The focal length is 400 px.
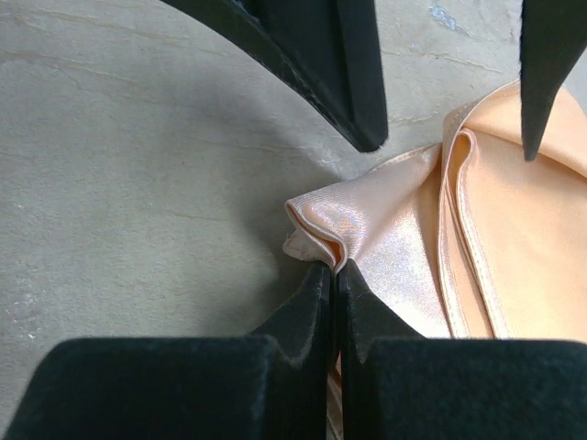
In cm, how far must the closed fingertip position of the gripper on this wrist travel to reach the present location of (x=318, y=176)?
4.1

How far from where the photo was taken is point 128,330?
13.5 cm

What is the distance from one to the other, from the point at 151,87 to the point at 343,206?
0.09 meters

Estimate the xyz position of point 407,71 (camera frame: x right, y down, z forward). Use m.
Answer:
(0.058, -0.075, 0.197)

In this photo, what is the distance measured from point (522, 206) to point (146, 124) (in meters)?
0.16

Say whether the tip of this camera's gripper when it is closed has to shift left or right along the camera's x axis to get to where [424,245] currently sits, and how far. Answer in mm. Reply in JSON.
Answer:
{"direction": "right", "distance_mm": 39}

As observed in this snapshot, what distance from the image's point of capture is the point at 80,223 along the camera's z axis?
0.474ft

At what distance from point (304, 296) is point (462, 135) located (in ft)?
0.37

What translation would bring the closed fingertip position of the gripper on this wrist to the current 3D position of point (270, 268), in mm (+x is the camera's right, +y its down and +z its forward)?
(-24, 0, 2)

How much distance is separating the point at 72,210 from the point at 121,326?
0.145 ft

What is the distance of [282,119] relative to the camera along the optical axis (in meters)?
0.17

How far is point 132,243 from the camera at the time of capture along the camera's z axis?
5.72 inches

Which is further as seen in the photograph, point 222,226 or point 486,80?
point 486,80

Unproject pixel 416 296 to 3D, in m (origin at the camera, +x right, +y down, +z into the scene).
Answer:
(0.049, 0.030, 0.153)

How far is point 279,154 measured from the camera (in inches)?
6.60

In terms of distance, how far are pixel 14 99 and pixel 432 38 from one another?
0.627 feet

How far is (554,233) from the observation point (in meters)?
0.17

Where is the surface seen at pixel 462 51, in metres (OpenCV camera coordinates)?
(0.093, -0.093, 0.211)

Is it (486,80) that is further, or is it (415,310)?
(486,80)

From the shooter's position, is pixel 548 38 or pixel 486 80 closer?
pixel 548 38

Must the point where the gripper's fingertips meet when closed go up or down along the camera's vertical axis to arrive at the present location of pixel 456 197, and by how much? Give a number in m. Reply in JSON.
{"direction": "up", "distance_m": 0.027}

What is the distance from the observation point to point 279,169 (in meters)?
0.17

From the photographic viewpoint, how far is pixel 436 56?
205 mm

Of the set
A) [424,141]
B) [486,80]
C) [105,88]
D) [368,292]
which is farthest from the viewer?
[486,80]

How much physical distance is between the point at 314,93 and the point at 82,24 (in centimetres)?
11.2

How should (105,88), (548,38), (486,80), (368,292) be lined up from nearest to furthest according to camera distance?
1. (548,38)
2. (368,292)
3. (105,88)
4. (486,80)

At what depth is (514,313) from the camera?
0.15 m
